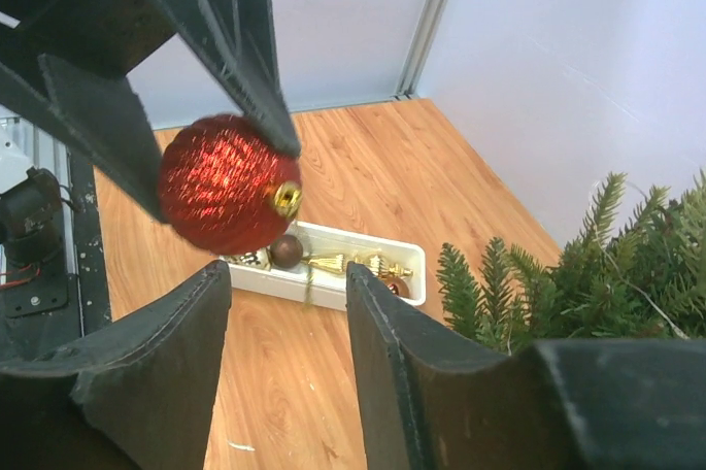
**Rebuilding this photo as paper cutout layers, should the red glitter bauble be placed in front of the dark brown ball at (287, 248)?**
yes

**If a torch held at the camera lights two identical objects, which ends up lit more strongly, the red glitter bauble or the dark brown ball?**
the red glitter bauble

